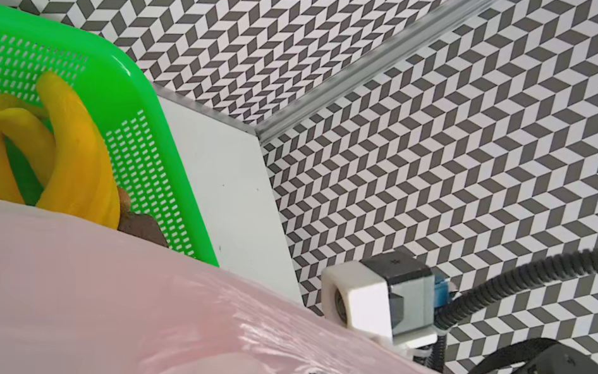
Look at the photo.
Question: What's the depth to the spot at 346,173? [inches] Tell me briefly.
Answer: About 33.6 in from the camera.

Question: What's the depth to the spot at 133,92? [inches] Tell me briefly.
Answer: About 18.1 in from the camera.

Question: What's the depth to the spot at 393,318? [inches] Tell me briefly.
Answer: About 8.1 in from the camera.

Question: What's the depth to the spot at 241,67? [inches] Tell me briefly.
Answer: About 28.4 in from the camera.

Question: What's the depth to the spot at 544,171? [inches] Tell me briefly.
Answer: About 28.3 in from the camera.

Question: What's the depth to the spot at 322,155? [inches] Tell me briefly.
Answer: About 34.6 in from the camera.

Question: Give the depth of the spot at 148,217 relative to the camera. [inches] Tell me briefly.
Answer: Estimated at 17.2 in.

